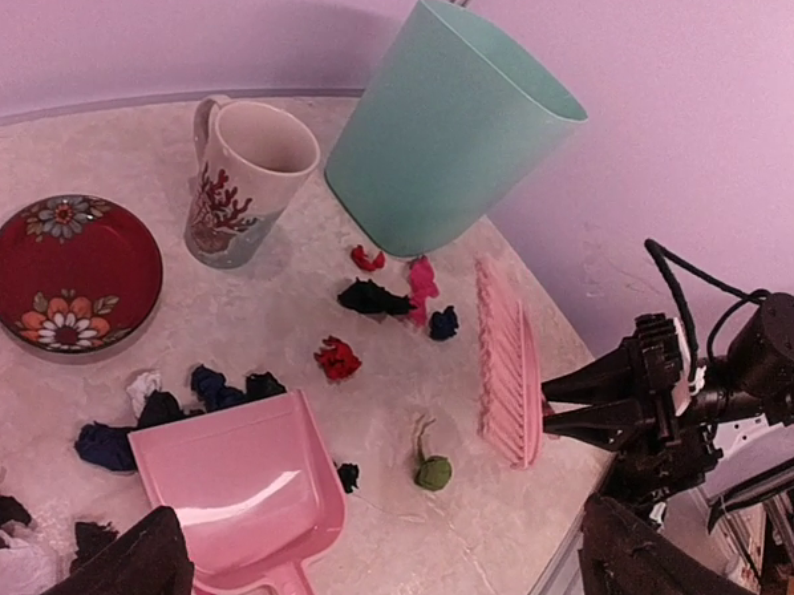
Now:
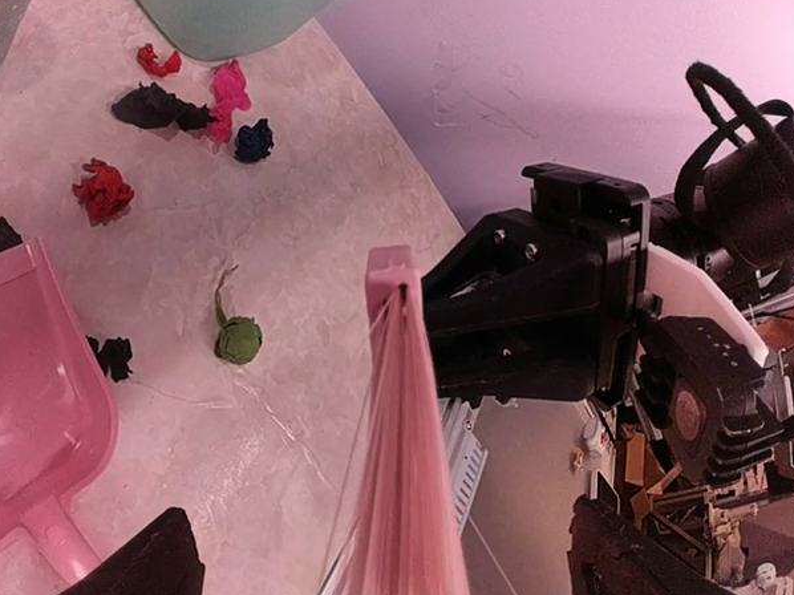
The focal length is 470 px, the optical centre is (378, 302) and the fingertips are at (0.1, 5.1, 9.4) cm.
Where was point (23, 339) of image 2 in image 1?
[286, 453]
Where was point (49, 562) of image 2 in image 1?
out of view
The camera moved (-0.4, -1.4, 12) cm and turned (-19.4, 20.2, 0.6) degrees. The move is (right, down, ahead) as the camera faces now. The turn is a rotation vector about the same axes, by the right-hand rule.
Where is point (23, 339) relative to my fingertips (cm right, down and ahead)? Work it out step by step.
Same point in image 1: (286, 453)
Lens distortion: too large to triangulate
Depth ≈ 19.7 cm
Right of the camera ≈ -18.6 cm
Down from the camera ≈ 1.9 cm
Offset = (right, down, depth) - fingertips = (-18.6, 1.9, 19.7) - (0.1, 5.1, 9.4) = (-18.7, -3.2, 10.3) cm
Between the fingers? no
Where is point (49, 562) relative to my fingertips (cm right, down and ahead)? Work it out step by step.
Same point in image 1: out of view, so can't triangulate
Depth ≈ 16.9 cm
Right of the camera ≈ -16.5 cm
Down from the camera ≈ 13.0 cm
Offset = (right, down, depth) - fingertips = (-16.5, 13.0, 16.9) - (0.1, 5.1, 9.4) = (-16.6, 7.9, 7.5) cm
Between the fingers? no
